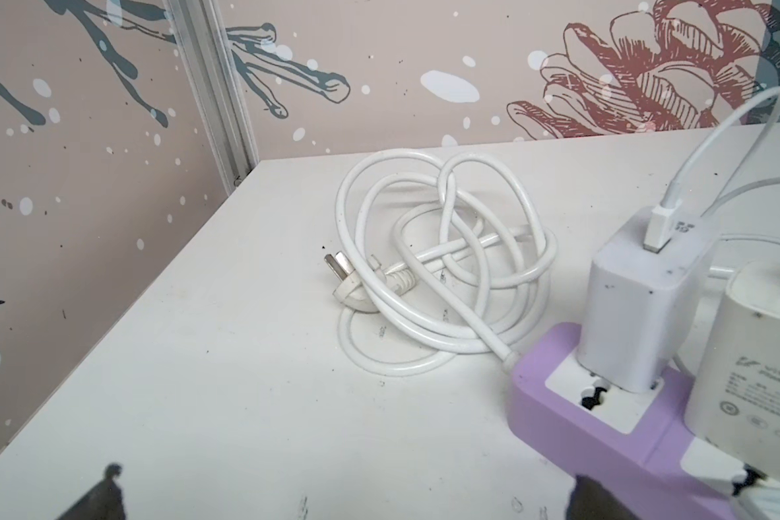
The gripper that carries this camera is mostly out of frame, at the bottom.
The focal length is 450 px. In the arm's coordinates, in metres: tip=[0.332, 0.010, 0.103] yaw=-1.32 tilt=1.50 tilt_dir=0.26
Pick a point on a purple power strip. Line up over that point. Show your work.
Purple power strip: pixel (602, 441)
Where the gripper would land: below the image
Offset right in the image ≈ 0.087 m
Offset up in the image ≈ 0.050 m
Image right, in the arm's axes = (cos(yaw), sin(yaw)) = (cos(-1.32), sin(-1.32)) = (0.248, -0.969)
Image up, in the arm's axes = (-sin(yaw), cos(yaw)) = (0.969, 0.248)
Move = offset right × image right + offset up × image up = 0.087 × (0.248, -0.969) + 0.050 × (0.969, 0.248) = (0.070, -0.072) m
Target = tip + move = (0.332, 0.010) + (0.070, -0.072) = (0.402, -0.062) m
Length of the move = √(0.070² + (-0.072)²) = 0.100 m
Lined up before moving (within 0.02 m)? 0.100 ≥ 0.02, so no
